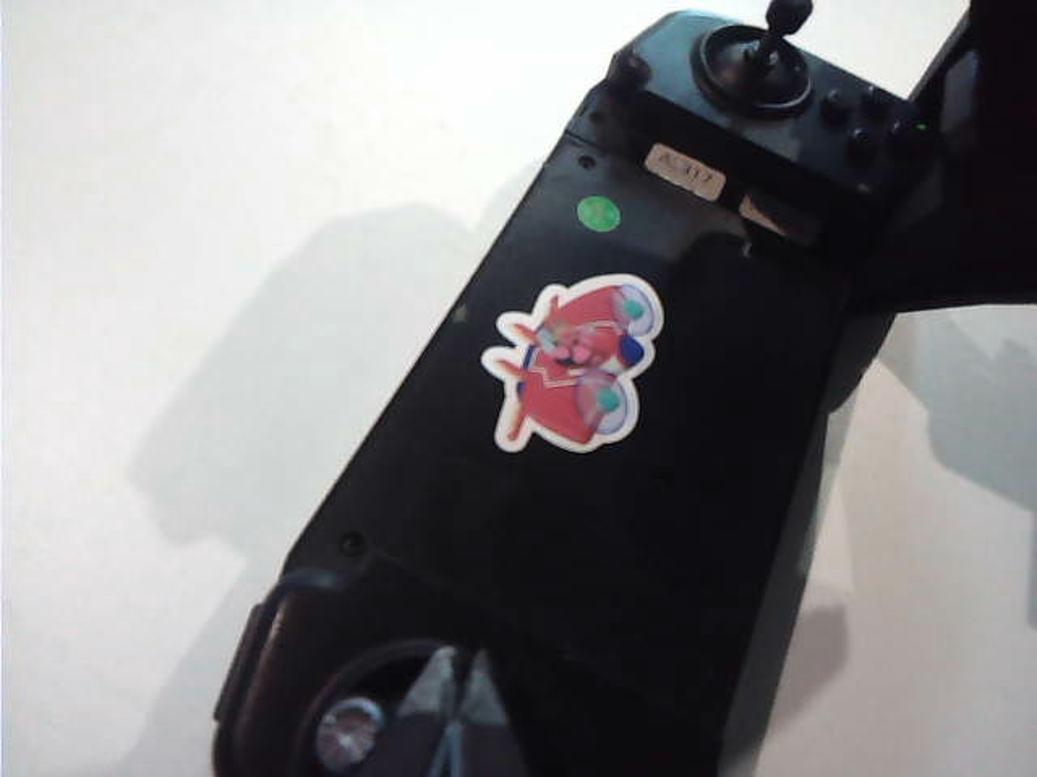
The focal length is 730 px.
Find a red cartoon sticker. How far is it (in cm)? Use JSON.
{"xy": [567, 365], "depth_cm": 14.6}
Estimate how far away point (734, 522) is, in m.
0.138
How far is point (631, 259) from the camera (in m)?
0.162
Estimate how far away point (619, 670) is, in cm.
11.9
